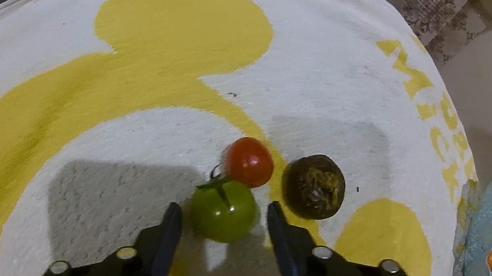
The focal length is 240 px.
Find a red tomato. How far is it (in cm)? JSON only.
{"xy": [249, 159], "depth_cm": 12.3}
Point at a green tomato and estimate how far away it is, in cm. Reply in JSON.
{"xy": [223, 206], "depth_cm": 10.7}
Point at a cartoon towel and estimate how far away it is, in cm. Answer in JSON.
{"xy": [82, 108], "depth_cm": 13.1}
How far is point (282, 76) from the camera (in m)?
0.17
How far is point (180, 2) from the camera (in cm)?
18.0
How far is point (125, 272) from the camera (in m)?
0.07
